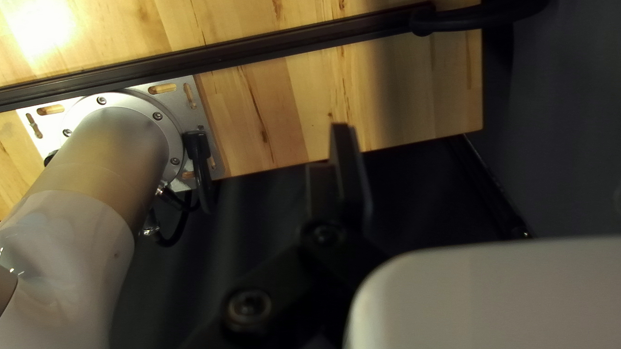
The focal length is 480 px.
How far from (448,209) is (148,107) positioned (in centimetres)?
39.1

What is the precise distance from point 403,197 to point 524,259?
1.870ft

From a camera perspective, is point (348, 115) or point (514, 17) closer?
point (514, 17)

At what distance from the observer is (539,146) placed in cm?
54.5

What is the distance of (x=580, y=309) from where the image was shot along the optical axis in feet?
0.23

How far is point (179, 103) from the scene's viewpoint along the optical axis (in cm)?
48.4

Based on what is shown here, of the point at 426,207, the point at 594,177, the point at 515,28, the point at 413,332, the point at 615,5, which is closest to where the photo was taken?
the point at 413,332

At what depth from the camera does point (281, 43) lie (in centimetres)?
45.1

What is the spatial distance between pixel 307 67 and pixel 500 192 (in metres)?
0.34

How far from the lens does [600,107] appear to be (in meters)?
0.44

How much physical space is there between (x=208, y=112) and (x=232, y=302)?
41.9 cm

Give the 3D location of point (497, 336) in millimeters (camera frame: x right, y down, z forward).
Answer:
(25, 22, 66)

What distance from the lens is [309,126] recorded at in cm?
50.9

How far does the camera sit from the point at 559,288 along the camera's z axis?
0.07 metres

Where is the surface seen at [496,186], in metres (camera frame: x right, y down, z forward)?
(0.251, 0.015, 0.655)

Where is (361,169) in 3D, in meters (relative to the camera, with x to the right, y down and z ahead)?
(0.013, -0.001, 0.120)

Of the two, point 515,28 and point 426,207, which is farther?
point 426,207

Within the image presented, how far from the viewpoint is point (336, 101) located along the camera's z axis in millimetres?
494

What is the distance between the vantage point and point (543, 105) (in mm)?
520

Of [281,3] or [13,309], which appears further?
[281,3]

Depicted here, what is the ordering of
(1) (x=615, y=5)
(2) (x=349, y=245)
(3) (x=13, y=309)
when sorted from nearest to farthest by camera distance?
(2) (x=349, y=245)
(3) (x=13, y=309)
(1) (x=615, y=5)

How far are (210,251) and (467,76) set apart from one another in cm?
38.6
